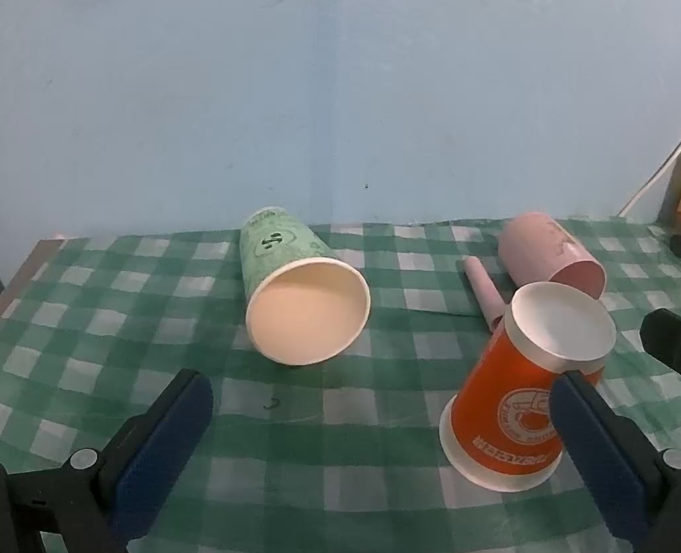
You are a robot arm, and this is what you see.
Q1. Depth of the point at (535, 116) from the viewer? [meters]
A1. 0.39 m or so.

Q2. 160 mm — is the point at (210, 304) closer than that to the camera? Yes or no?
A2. No.

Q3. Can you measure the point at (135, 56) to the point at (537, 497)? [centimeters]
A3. Just about 49 cm.

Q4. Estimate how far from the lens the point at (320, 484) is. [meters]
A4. Estimated at 0.22 m.

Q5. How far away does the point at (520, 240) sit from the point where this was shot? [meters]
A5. Close to 0.34 m.

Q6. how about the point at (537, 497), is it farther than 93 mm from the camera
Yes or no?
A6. Yes.

